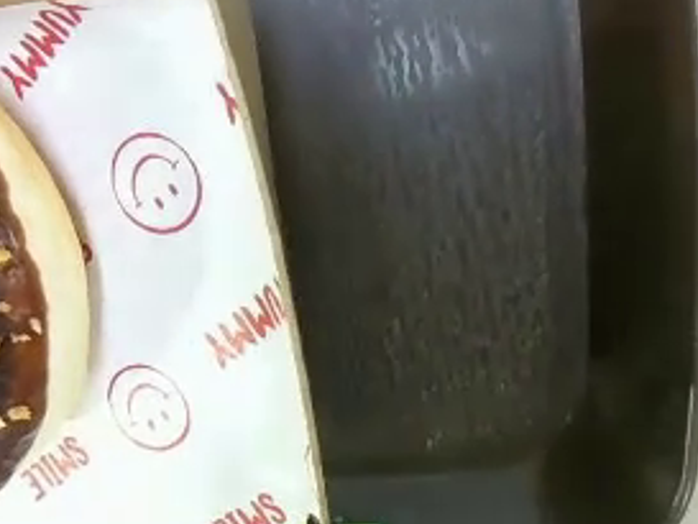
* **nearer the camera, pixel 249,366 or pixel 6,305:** Pixel 6,305
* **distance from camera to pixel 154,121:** 15.6 cm
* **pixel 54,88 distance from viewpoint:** 15.5 cm
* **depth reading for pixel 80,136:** 15.7 cm
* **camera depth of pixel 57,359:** 15.2 cm
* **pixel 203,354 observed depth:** 16.9 cm
